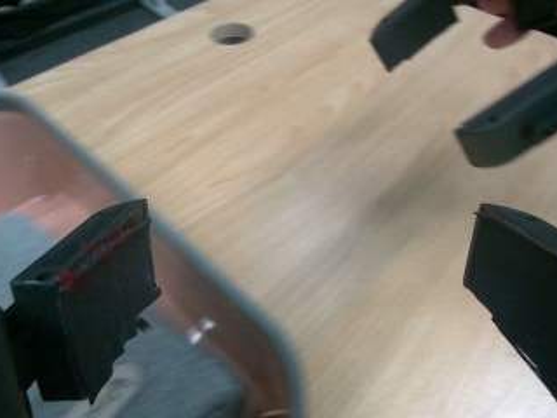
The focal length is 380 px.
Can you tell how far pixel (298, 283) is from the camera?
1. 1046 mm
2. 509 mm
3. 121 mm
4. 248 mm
4

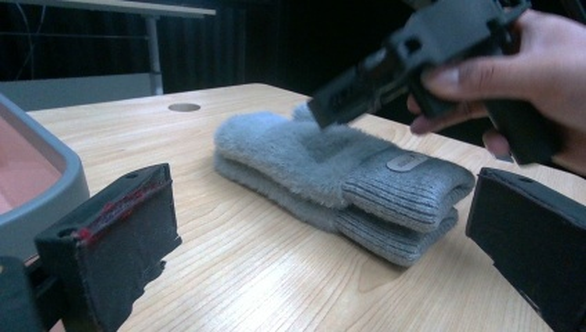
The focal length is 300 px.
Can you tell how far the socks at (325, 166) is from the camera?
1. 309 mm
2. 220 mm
2

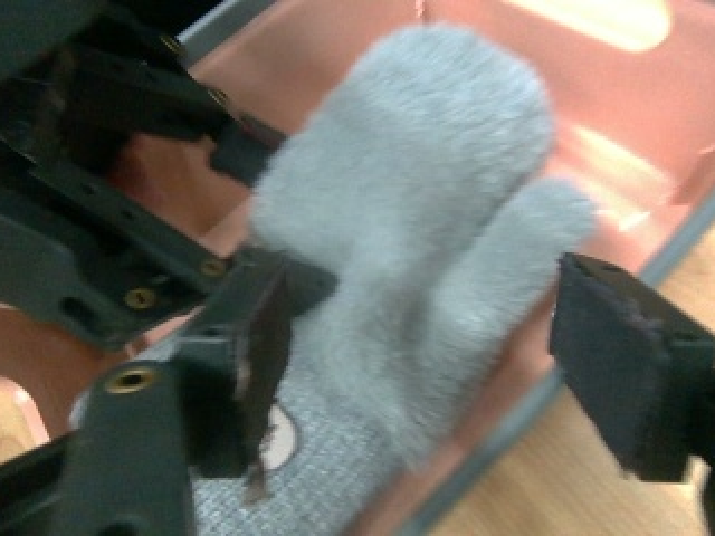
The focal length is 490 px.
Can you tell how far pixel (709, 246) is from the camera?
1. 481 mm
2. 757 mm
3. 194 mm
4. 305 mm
3

